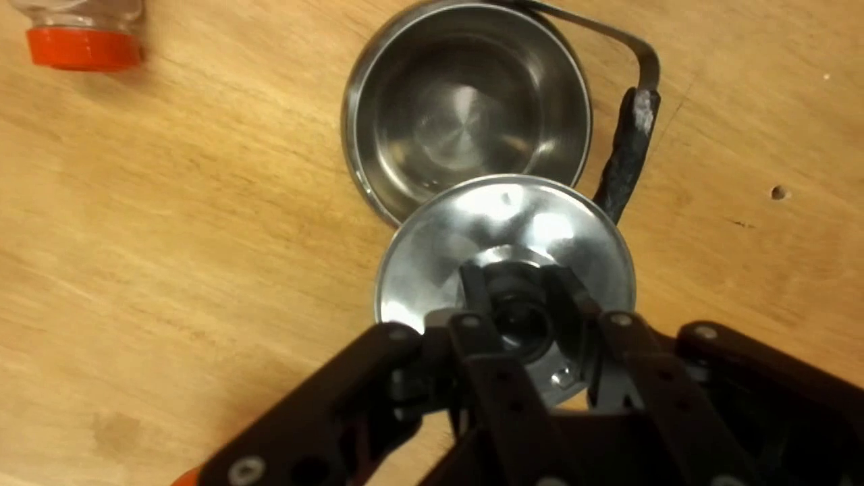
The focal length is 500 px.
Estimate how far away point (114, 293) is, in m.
0.300
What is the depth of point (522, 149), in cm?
25.6
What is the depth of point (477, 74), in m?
0.249
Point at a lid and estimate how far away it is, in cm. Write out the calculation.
Pixel: (432, 256)
Opposite edges: (382, 261), (621, 237)
Size in the image = sqrt((621 - 382)**2 + (261 - 237)**2) = 240 px
True size ~ 8.8 cm
Depth = focal length * true size / size in the image = 500 * 8.8 / 240 = 18.3 cm
